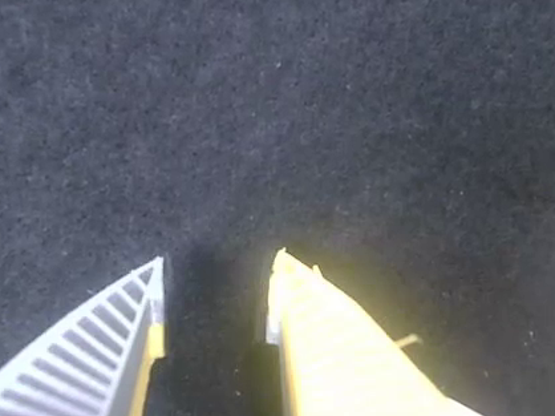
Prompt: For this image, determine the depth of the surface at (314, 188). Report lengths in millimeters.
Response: 137 mm

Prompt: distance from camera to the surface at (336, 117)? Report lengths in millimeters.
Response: 137 mm

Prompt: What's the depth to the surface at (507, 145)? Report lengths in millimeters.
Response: 145 mm

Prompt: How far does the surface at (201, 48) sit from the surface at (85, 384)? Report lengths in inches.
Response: 2.9 in

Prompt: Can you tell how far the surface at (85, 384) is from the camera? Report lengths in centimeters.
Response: 9.3 cm

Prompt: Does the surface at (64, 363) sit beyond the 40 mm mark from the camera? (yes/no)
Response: yes

